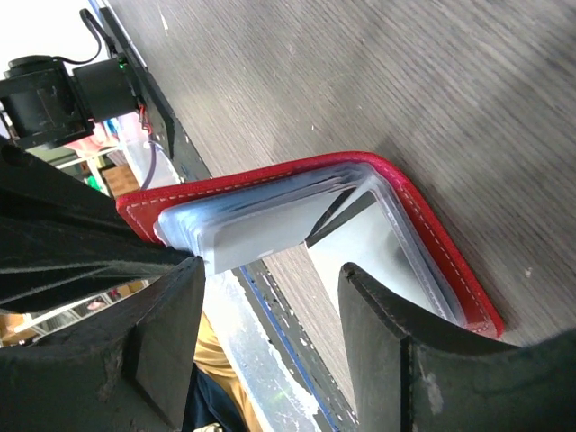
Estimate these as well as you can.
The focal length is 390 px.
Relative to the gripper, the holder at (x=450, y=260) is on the right.
